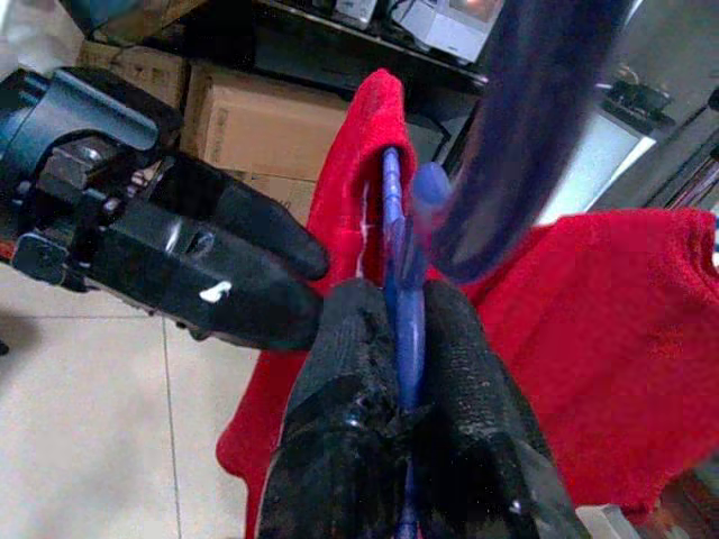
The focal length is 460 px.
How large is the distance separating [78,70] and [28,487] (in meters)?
0.885

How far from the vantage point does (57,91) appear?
0.113 meters

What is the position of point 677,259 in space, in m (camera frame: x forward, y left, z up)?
(0.360, -0.252, 0.002)

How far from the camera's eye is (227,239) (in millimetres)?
115

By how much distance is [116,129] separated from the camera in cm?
12.2

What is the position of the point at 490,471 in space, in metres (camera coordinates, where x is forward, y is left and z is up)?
(0.053, -0.015, -0.025)

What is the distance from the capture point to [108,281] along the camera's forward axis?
11.8 cm

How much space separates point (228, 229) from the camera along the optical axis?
0.595 ft

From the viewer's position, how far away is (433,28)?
121.1cm

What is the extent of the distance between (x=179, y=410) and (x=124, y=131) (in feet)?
2.939

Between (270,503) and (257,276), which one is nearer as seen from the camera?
(270,503)

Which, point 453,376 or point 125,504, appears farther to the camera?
point 125,504

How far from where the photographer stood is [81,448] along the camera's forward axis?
800 mm

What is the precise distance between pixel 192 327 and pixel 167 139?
0.063 meters

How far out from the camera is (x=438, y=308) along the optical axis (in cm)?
7.4

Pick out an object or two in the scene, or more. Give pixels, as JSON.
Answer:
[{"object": "blue hanger", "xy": [396, 241]}]

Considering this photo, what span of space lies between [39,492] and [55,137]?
87.5cm

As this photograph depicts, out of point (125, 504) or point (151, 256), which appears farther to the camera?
point (125, 504)
